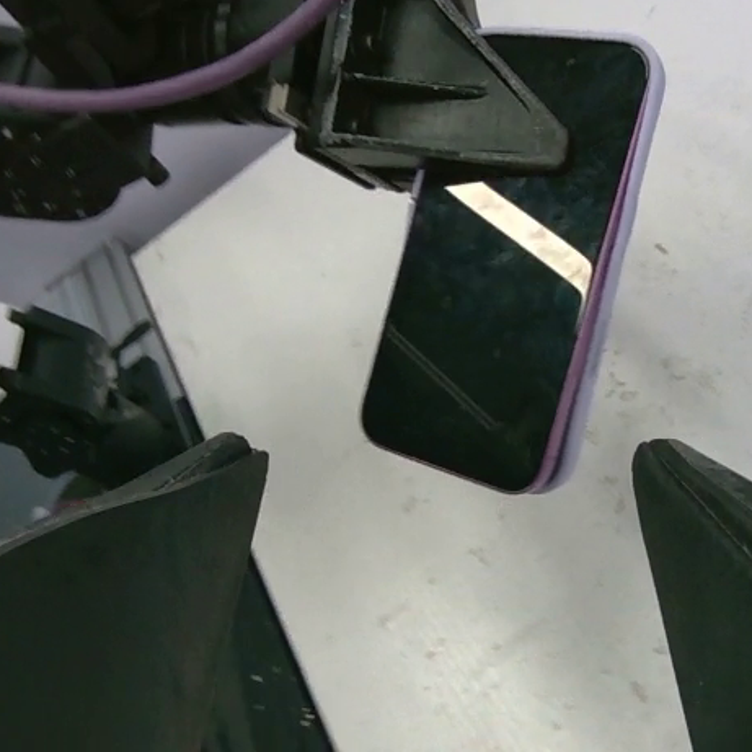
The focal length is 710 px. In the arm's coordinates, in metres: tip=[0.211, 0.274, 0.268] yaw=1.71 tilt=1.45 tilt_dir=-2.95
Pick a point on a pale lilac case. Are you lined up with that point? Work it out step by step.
Pale lilac case: pixel (606, 287)
Where the gripper would land, going straight down: (659, 654)
Error right in the image ≈ 0.030 m (as if seen from straight overhead; perspective puts the point's pixel left of the landing spot)
Error up in the image ≈ 0.069 m
Image right, in the arm's axes = (cos(yaw), sin(yaw)) = (cos(1.71), sin(1.71)) = (-0.139, 0.990)
Image up, in the arm's axes = (-sin(yaw), cos(yaw)) = (-0.990, -0.139)
Move = error right × image right + error up × image up = 0.030 × (-0.139, 0.990) + 0.069 × (-0.990, -0.139) = (-0.072, 0.020) m
Target = tip + move = (0.211, 0.274) + (-0.072, 0.020) = (0.139, 0.294) m
Length of the move = √((-0.072)² + 0.020²) = 0.075 m
Lined up (within 0.02 m)? 0.075 ≥ 0.02, so no
